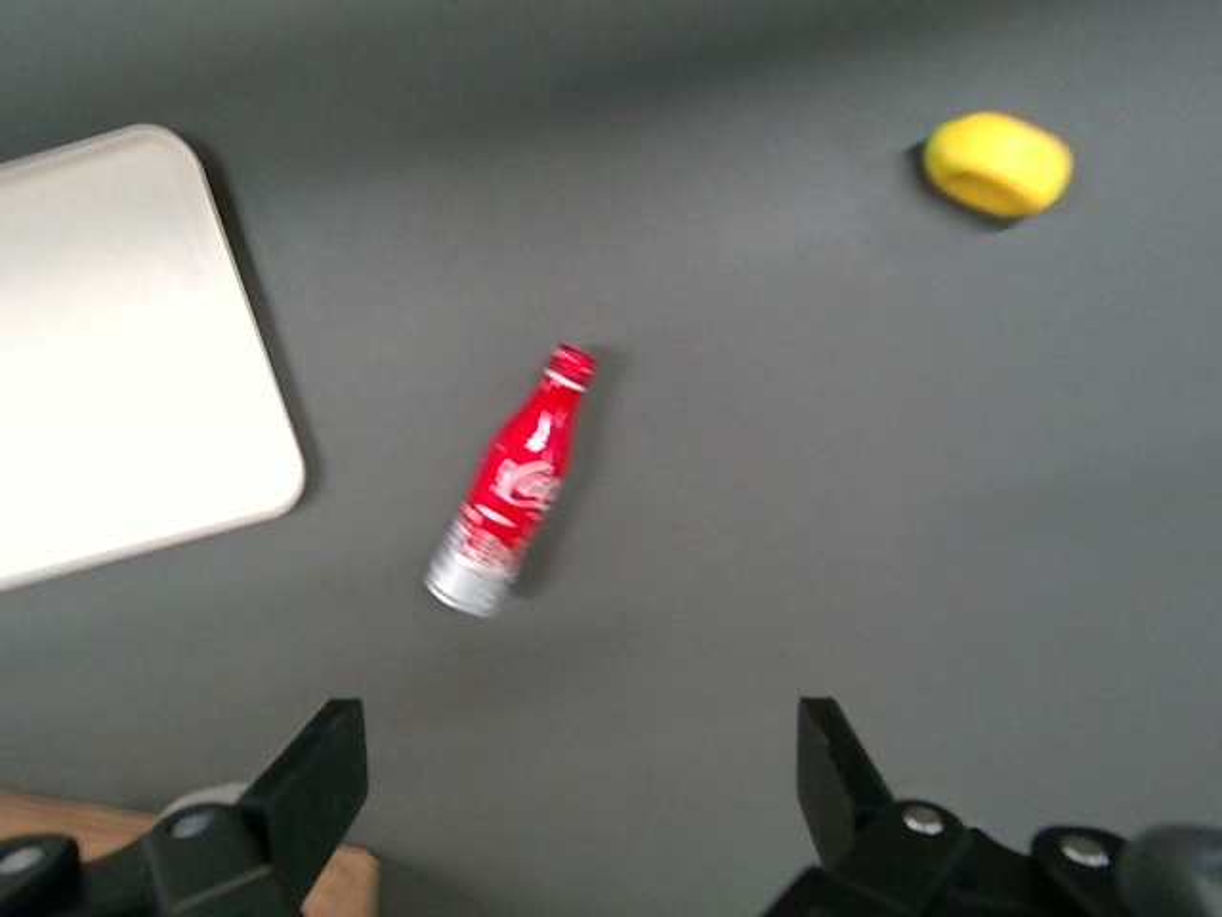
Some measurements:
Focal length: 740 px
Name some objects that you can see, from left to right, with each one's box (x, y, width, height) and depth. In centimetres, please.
- wooden block: [0, 793, 378, 124], 53.0 cm
- white tray: [0, 126, 304, 462], 51.2 cm
- red bottle: [426, 344, 170, 273], 47.8 cm
- yellow lemon: [922, 111, 151, 107], 42.8 cm

